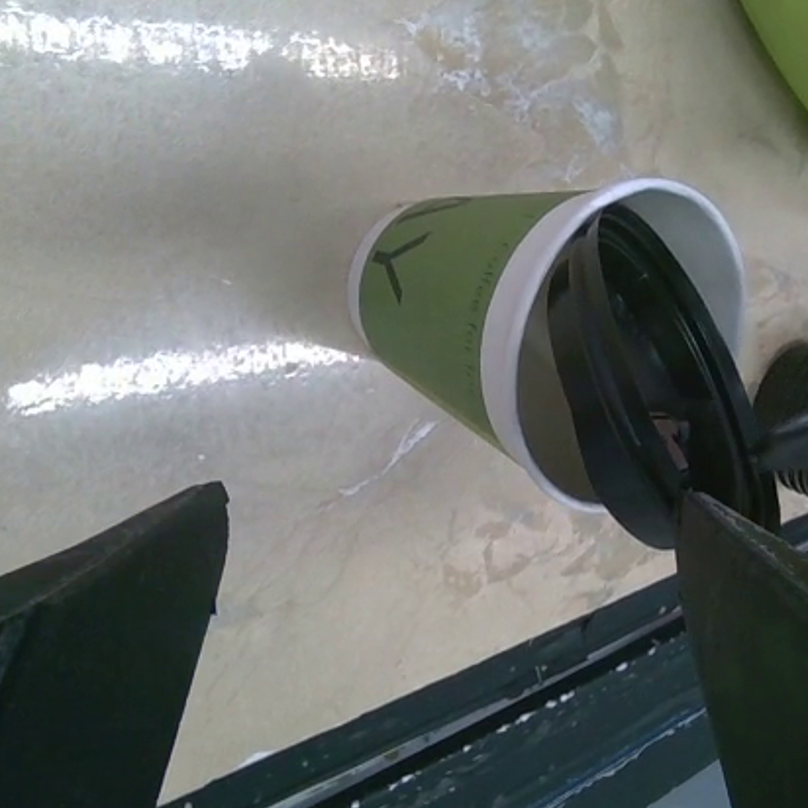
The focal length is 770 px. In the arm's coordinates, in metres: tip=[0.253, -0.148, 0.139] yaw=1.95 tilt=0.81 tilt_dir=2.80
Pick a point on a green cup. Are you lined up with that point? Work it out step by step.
Green cup: pixel (452, 271)
Spot straight below the gripper: (233, 363)
Gap right in the picture ≈ 0.033 m
Gap up in the picture ≈ 0.036 m
Picture right, in the arm's axes = (cos(yaw), sin(yaw)) = (cos(1.95), sin(1.95)) = (-0.370, 0.929)
Picture up, in the arm's axes = (-sin(yaw), cos(yaw)) = (-0.929, -0.370)
Move = gap right × picture right + gap up × picture up = 0.033 × (-0.370, 0.929) + 0.036 × (-0.929, -0.370) = (-0.046, 0.017) m
Goal = tip + move = (0.253, -0.148) + (-0.046, 0.017) = (0.207, -0.131) m
Distance to move = √((-0.046)² + 0.017²) = 0.049 m
Lined up (within 0.02 m)? 0.049 ≥ 0.02, so no
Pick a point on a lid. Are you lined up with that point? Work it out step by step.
Lid: pixel (630, 428)
Spot straight below the gripper: (233, 363)
Gap right in the picture ≈ 0.039 m
Gap up in the picture ≈ 0.009 m (measured in the arm's xy plane; from this camera angle, the point appears below the landing spot)
Picture right, in the arm's axes = (cos(yaw), sin(yaw)) = (cos(1.95), sin(1.95)) = (-0.370, 0.929)
Picture up, in the arm's axes = (-sin(yaw), cos(yaw)) = (-0.929, -0.370)
Move = gap right × picture right + gap up × picture up = 0.039 × (-0.370, 0.929) + 0.009 × (-0.929, -0.370) = (-0.023, 0.033) m
Goal = tip + move = (0.253, -0.148) + (-0.023, 0.033) = (0.230, -0.115) m
Distance to move = √((-0.023)² + 0.033²) = 0.040 m
Lined up (within 0.02 m)? 0.040 ≥ 0.02, so no
